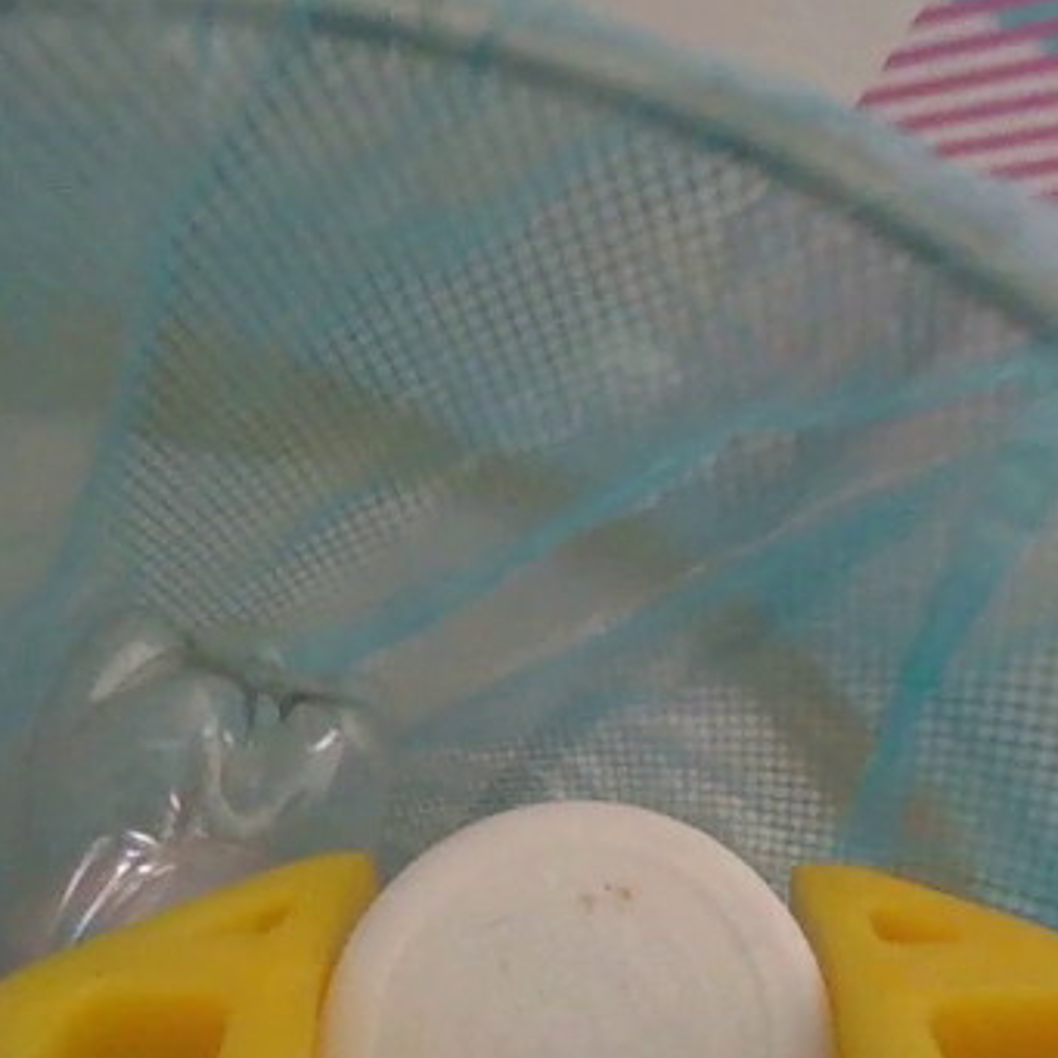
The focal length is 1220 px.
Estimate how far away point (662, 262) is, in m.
0.176
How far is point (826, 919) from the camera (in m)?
0.077
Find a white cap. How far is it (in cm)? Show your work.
Location: (575, 1009)
Endpoints: (324, 1008), (826, 1008)
Span in the image = 826 - 324 = 502 px
Real span ≈ 2.9 cm
Depth = focal length × real span / span in the image = 1220 × 2.9 / 502 = 7.0 cm
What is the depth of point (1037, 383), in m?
0.169
